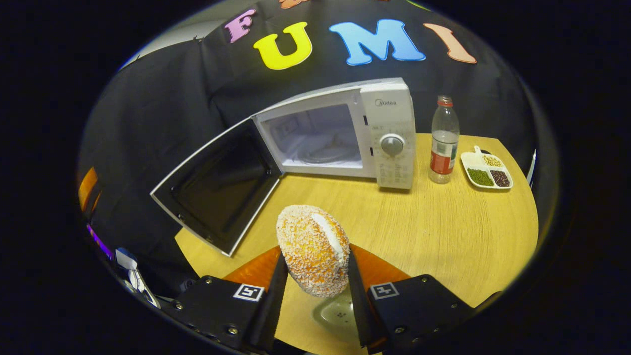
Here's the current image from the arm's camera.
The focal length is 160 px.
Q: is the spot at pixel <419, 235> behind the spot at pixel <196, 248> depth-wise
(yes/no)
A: no
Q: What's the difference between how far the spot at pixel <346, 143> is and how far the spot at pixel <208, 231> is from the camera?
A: 215 mm
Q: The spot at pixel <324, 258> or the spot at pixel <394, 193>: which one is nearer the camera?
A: the spot at pixel <324, 258>
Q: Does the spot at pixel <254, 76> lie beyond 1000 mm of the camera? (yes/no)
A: no
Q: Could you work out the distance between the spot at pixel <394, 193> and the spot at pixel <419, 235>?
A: 129 mm
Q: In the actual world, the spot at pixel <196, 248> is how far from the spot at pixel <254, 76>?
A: 891 mm
